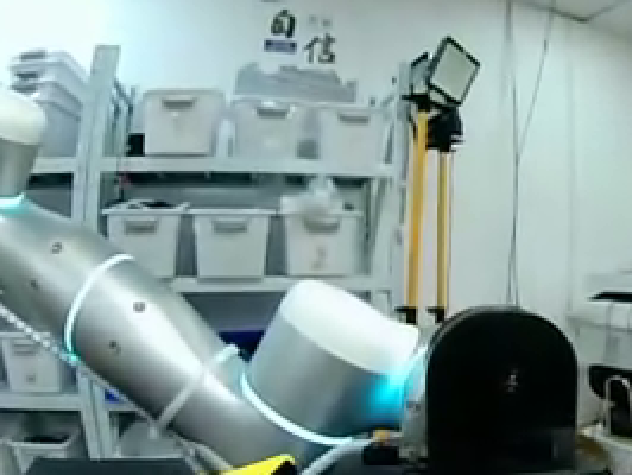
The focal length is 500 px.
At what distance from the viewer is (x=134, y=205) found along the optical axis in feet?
5.54

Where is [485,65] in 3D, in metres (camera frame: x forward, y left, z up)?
(2.355, -0.808, 0.901)

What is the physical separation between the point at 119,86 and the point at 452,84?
128.5cm

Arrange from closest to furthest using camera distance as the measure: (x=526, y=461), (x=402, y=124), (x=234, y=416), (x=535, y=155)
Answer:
(x=526, y=461) → (x=234, y=416) → (x=402, y=124) → (x=535, y=155)

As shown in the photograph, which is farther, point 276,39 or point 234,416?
point 276,39

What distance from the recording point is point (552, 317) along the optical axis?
2.35 metres

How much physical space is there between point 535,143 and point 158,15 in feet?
6.54

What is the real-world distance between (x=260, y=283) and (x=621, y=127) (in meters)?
2.21

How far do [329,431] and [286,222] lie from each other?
1.41 m

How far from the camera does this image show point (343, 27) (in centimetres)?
225.8

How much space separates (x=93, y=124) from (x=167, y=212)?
0.45 metres

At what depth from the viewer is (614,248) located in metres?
2.42

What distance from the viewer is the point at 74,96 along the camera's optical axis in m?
1.75

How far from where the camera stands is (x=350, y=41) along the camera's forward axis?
2260 mm

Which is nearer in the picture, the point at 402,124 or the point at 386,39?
the point at 402,124

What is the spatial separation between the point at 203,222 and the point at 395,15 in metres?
1.41

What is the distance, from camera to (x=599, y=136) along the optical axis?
243.5 cm

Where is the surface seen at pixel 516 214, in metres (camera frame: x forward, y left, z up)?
(2.338, -0.983, 0.124)

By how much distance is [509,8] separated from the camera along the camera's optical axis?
2.39 meters

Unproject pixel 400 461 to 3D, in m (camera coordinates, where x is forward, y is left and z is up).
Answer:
(0.230, -0.038, -0.112)

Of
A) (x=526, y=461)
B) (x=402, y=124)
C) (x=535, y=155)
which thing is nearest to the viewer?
(x=526, y=461)

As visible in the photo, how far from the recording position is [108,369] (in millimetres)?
353
